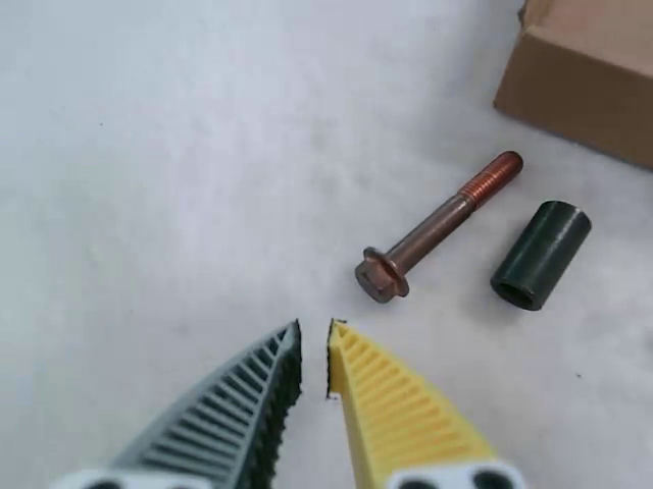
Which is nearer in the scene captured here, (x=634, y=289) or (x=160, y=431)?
(x=160, y=431)

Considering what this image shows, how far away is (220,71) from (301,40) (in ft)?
0.117

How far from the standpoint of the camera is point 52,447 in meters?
0.149

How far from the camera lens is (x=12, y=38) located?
20.0 centimetres

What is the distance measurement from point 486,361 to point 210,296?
95mm

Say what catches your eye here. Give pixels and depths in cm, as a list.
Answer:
- cardboard box (587,86): 14.2 cm

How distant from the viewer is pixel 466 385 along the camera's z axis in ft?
0.484

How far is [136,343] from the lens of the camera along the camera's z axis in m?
0.158

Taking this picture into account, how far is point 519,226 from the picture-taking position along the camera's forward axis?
0.530 feet

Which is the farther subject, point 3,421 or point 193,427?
point 3,421

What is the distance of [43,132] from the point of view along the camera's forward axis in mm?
185

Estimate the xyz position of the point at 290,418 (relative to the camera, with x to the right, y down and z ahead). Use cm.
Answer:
(-1.2, 5.5, 14.8)

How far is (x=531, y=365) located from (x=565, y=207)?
0.051 meters

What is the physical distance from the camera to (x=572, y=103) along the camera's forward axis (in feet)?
0.497

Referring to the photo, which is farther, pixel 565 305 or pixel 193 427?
pixel 565 305

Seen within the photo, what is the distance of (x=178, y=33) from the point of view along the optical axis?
0.195 metres

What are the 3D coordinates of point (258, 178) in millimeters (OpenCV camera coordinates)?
(-26, -25, 173)

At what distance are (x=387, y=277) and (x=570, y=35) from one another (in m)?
0.124
